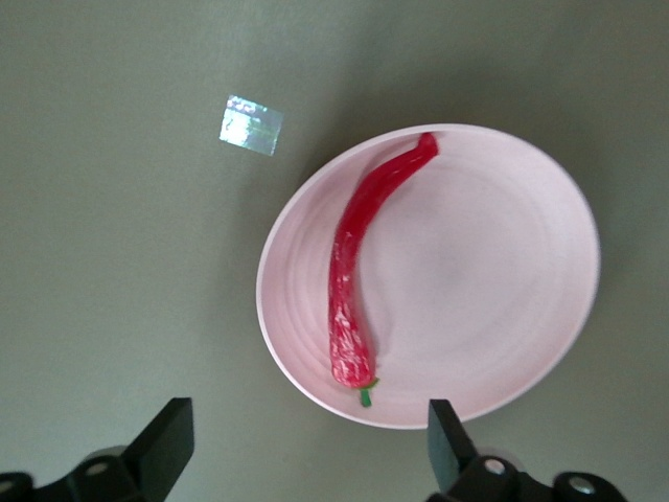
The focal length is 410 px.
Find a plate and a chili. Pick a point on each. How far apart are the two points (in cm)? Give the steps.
Plate: pixel (502, 263), depth ≈ 24.6 cm
Chili: pixel (349, 282), depth ≈ 22.5 cm
Gap in the image plane ≈ 9.4 cm
Depth gap = 24.6 − 22.5 = 2.1 cm
Total distance = √(gap in the image plane² + depth gap²) = √(9.4² + 2.1²) = 9.6 cm
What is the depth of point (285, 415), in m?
0.298
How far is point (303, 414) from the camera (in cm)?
29.8
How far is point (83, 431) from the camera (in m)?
0.295
